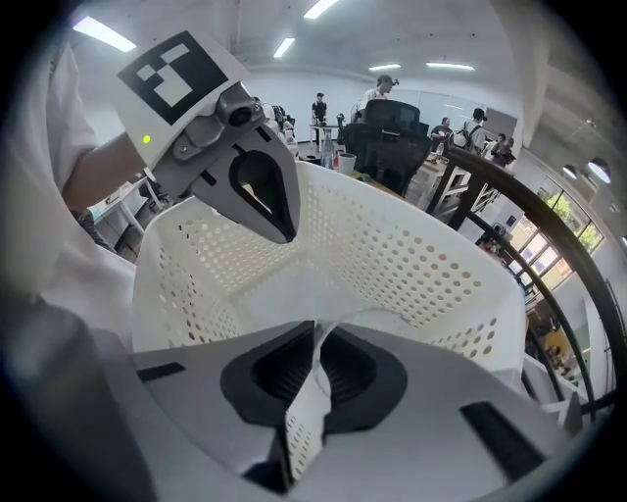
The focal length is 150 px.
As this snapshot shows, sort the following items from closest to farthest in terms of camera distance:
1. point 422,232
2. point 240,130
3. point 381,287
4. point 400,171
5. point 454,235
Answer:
1. point 240,130
2. point 454,235
3. point 422,232
4. point 381,287
5. point 400,171

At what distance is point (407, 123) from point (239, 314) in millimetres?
1055

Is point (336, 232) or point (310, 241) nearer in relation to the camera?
point (336, 232)

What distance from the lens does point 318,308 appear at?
0.926 feet

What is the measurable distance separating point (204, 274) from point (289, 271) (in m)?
0.179

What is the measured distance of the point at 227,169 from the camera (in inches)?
3.91

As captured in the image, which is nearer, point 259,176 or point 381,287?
point 259,176

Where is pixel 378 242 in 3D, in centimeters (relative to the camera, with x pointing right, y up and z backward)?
(8.2, 0.8, -19.0)

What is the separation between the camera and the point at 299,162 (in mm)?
229

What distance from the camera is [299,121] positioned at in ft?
13.484

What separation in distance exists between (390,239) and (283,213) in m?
0.130

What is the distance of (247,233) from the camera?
0.809 ft

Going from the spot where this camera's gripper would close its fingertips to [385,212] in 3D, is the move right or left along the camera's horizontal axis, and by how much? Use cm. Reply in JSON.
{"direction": "right", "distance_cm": 8.7}

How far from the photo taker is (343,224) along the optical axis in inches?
8.93

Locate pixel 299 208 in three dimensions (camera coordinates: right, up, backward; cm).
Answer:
(-1.9, 4.1, -14.9)

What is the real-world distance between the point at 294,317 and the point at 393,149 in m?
0.950

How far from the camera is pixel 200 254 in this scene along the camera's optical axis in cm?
20.5

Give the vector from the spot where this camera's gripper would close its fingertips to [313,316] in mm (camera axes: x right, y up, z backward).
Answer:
(0, -78, -165)

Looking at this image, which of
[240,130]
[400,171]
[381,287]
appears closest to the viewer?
[240,130]

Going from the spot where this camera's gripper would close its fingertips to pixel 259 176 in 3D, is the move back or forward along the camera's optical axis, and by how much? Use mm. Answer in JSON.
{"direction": "forward", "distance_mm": 33}

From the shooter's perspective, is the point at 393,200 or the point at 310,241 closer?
the point at 393,200

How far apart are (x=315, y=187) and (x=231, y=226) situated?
0.502ft

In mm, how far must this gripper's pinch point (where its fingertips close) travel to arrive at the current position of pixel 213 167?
138

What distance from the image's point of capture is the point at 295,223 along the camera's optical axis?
0.149 m

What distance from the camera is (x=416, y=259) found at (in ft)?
0.507

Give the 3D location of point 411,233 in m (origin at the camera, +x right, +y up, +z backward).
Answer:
(0.104, 0.016, -0.147)

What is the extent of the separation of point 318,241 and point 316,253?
0.037 metres
